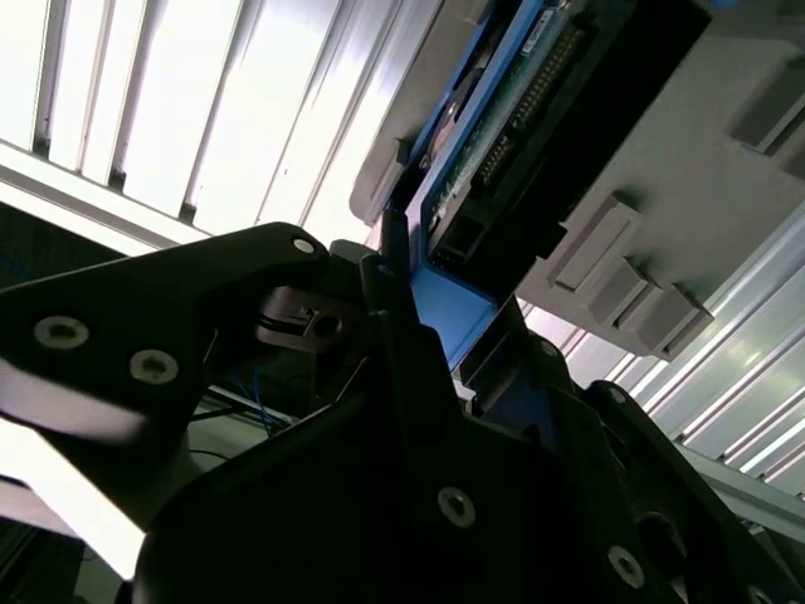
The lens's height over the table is 253 millimeters.
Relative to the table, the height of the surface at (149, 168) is 0 millimeters.
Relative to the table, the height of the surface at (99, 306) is 196 millimeters.
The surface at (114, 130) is 0 millimeters above the table.
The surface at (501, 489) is 203 millimeters above the table.
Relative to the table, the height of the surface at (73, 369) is 208 millimeters.
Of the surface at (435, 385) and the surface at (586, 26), the surface at (435, 385) is higher.
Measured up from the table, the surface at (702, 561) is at 204 millimeters.
